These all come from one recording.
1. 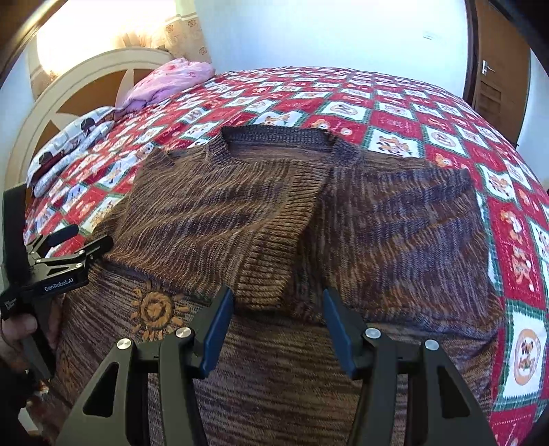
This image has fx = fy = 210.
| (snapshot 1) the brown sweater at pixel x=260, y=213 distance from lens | 16.0 centimeters. |
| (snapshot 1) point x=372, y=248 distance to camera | 13.4 centimeters. |
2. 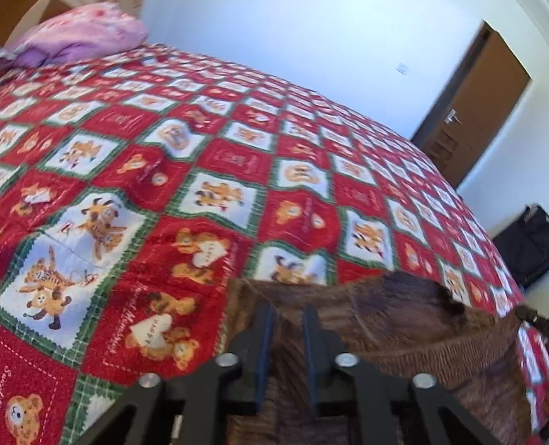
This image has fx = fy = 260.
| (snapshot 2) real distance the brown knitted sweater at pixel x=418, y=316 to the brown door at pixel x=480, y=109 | 253.8 centimeters. |
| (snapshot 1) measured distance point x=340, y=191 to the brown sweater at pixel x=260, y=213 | 7.1 centimeters. |
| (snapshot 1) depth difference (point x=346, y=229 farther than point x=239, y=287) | 2.3 centimeters. |
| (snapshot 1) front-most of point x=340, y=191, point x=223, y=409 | Point x=223, y=409. |
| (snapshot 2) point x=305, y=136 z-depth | 49.0 centimeters. |
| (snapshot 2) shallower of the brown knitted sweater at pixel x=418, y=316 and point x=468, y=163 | The brown knitted sweater at pixel x=418, y=316. |
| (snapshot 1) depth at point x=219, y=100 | 52.7 centimeters. |
